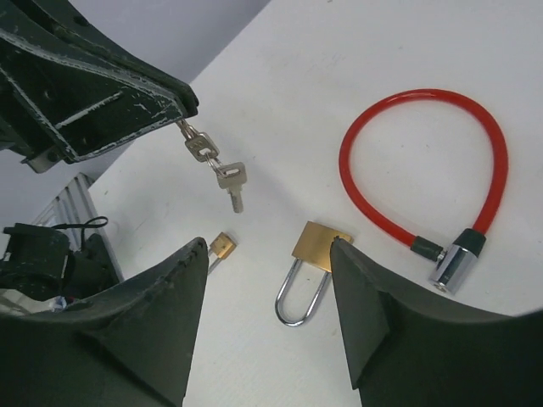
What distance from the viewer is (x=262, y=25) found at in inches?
25.45

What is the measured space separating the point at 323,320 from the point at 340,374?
5.2 centimetres

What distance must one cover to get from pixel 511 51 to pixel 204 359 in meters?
0.505

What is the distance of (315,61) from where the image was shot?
0.525 meters

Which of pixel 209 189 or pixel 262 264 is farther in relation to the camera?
pixel 209 189

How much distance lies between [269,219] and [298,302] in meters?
0.115

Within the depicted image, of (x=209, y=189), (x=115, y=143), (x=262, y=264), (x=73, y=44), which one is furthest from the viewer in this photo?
(x=209, y=189)

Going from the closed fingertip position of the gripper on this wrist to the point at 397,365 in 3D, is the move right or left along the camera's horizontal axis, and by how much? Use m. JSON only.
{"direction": "right", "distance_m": 0.029}

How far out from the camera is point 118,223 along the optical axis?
56.9cm

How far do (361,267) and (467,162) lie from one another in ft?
0.995

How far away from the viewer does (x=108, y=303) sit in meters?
0.075

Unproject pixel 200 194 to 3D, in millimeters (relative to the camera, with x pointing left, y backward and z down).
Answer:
(111, -507, -17)

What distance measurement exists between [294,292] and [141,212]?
321 millimetres

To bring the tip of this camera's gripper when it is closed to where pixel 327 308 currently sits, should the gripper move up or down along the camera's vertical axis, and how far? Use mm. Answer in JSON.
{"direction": "down", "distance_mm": 89}

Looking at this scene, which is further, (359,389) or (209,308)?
(209,308)

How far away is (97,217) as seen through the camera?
1.989 ft

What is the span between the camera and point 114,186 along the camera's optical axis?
2.056 ft

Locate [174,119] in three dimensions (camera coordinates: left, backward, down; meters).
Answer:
(0.052, -0.173, -0.046)

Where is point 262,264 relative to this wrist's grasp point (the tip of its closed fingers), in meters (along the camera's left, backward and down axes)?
(0.011, -0.253, 0.053)

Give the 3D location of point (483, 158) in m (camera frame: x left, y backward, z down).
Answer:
(-0.218, -0.339, -0.049)

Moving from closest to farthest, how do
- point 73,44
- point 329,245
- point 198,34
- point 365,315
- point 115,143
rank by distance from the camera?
point 365,315
point 73,44
point 115,143
point 329,245
point 198,34

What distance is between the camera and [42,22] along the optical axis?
0.172 meters

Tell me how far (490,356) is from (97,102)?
0.200m

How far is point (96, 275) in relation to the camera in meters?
0.493

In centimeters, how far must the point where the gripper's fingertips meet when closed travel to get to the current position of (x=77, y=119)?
13.7

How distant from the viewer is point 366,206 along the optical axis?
0.359 metres
